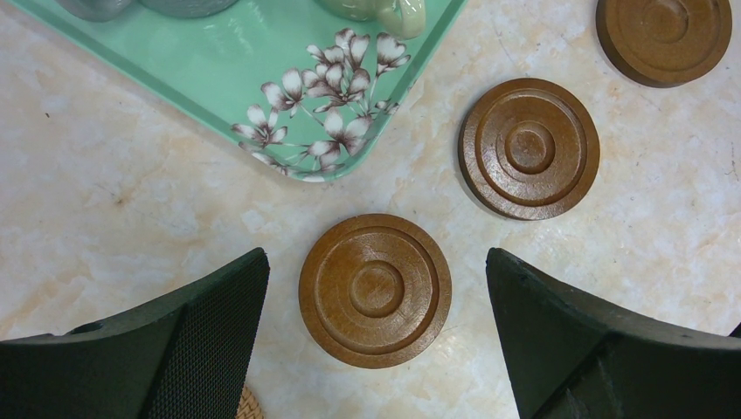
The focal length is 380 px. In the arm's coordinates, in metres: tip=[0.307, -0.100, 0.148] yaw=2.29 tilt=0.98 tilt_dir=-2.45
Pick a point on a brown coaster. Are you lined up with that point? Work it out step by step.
Brown coaster: pixel (374, 285)
Spot straight below the gripper: (368, 254)
Gap right in the picture ≈ 0.004 m
Gap up in the picture ≈ -0.022 m
Picture right, in the arm's axes = (cos(yaw), sin(yaw)) = (cos(2.29), sin(2.29)) = (-0.659, 0.752)
Picture up, in the arm's axes = (-sin(yaw), cos(yaw)) = (-0.752, -0.659)
Move = gap right × picture right + gap up × picture up = 0.004 × (-0.659, 0.752) + (-0.022) × (-0.752, -0.659) = (0.014, 0.018) m
Target = tip + move = (0.307, -0.100) + (0.014, 0.018) = (0.321, -0.082) m
Length of the move = √(0.014² + 0.018²) = 0.023 m
Lined up (within 0.02 m)? 0.023 ≥ 0.02, so no
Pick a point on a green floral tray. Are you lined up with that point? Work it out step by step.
Green floral tray: pixel (292, 76)
Spot straight below the gripper: (368, 254)
Gap right in the picture ≈ -0.057 m
Gap up in the picture ≈ 0.131 m
Picture right, in the arm's axes = (cos(yaw), sin(yaw)) = (cos(2.29), sin(2.29)) = (-0.659, 0.752)
Picture up, in the arm's axes = (-sin(yaw), cos(yaw)) = (-0.752, -0.659)
Move = gap right × picture right + gap up × picture up = -0.057 × (-0.659, 0.752) + 0.131 × (-0.752, -0.659) = (-0.061, -0.129) m
Target = tip + move = (0.307, -0.100) + (-0.061, -0.129) = (0.246, -0.229) m
Length of the move = √((-0.061)² + (-0.129)²) = 0.143 m
Lined up (within 0.02 m)? 0.143 ≥ 0.02, so no
